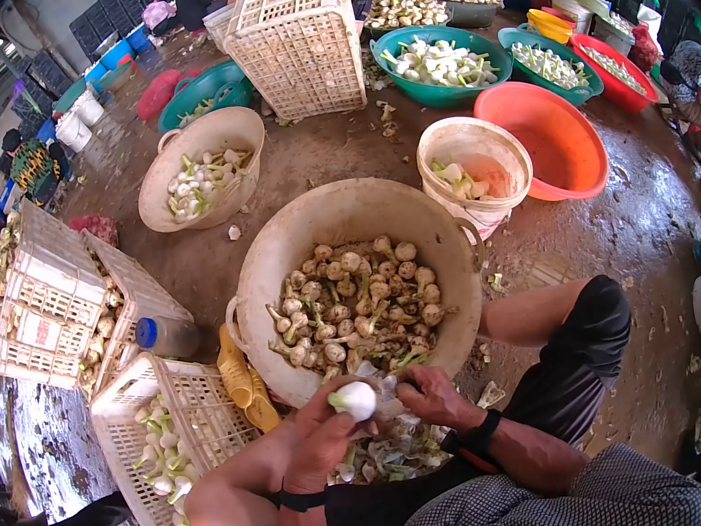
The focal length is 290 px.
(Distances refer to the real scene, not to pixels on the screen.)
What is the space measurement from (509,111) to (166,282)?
1.422 m

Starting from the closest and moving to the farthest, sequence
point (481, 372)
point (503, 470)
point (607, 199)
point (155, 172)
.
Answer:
point (503, 470) < point (481, 372) < point (607, 199) < point (155, 172)

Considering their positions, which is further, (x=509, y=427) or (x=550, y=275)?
(x=550, y=275)

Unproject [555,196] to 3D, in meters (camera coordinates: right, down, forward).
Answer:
(0.624, -0.210, 0.689)

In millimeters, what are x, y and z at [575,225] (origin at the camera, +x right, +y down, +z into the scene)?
(734, -130, 714)

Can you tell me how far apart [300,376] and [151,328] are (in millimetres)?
375

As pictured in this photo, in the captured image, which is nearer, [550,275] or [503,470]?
[503,470]

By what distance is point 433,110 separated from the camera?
3.088 feet

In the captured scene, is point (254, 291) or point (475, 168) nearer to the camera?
point (254, 291)

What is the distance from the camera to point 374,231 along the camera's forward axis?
772mm

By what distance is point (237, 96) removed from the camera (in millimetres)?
1025

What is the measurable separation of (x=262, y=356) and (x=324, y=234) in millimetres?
370

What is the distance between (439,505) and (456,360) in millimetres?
280

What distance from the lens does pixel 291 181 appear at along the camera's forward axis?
92.2 cm

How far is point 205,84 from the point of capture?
1.243 m

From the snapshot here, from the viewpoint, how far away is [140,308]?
57.2 cm

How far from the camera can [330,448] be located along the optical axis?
0.903 feet

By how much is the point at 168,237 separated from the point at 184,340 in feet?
1.780

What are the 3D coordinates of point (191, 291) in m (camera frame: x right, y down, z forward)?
(-0.530, 0.092, 0.845)

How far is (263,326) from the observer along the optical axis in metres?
0.631

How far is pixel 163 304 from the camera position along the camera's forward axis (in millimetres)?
692

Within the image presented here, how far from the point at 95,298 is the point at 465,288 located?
87.1 cm

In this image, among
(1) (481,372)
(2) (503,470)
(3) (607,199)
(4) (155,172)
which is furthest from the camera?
(4) (155,172)
